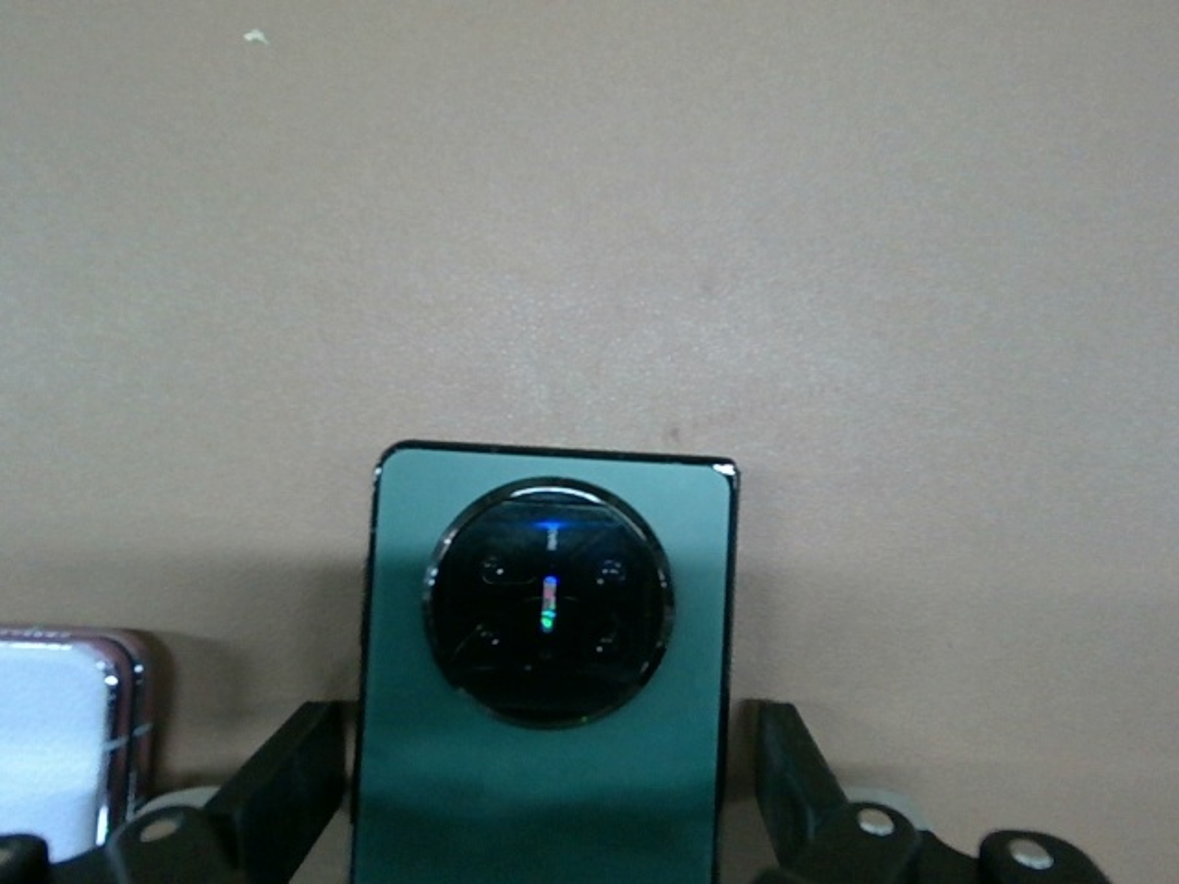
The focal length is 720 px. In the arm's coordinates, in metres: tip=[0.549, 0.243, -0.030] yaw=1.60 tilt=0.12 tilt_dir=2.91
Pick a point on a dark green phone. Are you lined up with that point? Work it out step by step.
Dark green phone: at (546, 667)
Going straight down, the gripper lands at: (550, 719)
Gap right in the picture: about 0.002 m
Gap up in the picture: about 0.021 m
Picture right, in the arm's axes = (cos(yaw), sin(yaw)) = (cos(1.60), sin(1.60)) = (-0.029, 1.000)
Picture up, in the arm's axes = (-sin(yaw), cos(yaw)) = (-1.000, -0.029)
Move = gap right * picture right + gap up * picture up = 0.002 * (-0.029, 1.000) + 0.021 * (-1.000, -0.029) = (-0.021, 0.001) m
Goal = tip + move = (0.549, 0.243) + (-0.021, 0.001) = (0.528, 0.244) m
Length of the move = sqrt((-0.021)^2 + 0.001^2) = 0.021 m
Lined up (within 0.02 m)? 0.021 >= 0.02, so no
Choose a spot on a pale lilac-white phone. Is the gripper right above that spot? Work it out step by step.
Pale lilac-white phone: at (61, 741)
Going straight down, the gripper lands at: (550, 719)
Gap right in the picture: about -0.085 m
Gap up in the picture: about 0.011 m (measured in the arm's xy plane; from this camera angle, the point appears below the landing spot)
Picture right, in the arm's axes = (cos(yaw), sin(yaw)) = (cos(1.60), sin(1.60)) = (-0.029, 1.000)
Picture up, in the arm's axes = (-sin(yaw), cos(yaw)) = (-1.000, -0.029)
Move = gap right * picture right + gap up * picture up = -0.085 * (-0.029, 1.000) + 0.011 * (-1.000, -0.029) = (-0.009, -0.085) m
Goal = tip + move = (0.549, 0.243) + (-0.009, -0.085) = (0.540, 0.158) m
Length of the move = sqrt((-0.009)^2 + (-0.085)^2) = 0.085 m
Lined up (within 0.02 m)? 0.085 >= 0.02, so no
